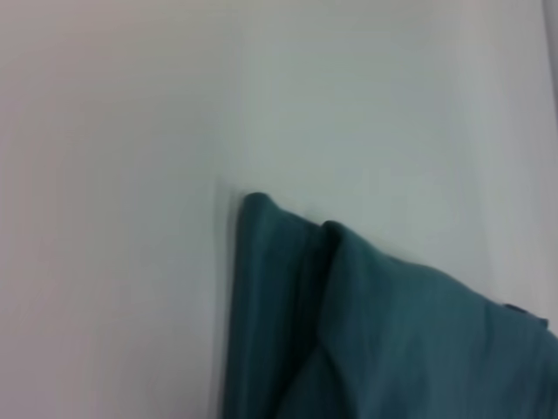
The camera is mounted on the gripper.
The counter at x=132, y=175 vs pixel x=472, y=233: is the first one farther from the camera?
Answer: no
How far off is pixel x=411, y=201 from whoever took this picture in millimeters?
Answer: 363 mm
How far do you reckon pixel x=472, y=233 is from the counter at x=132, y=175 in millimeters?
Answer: 357 mm
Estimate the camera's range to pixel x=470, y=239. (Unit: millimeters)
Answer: 448 mm
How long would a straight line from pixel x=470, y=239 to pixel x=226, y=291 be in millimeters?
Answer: 306 mm
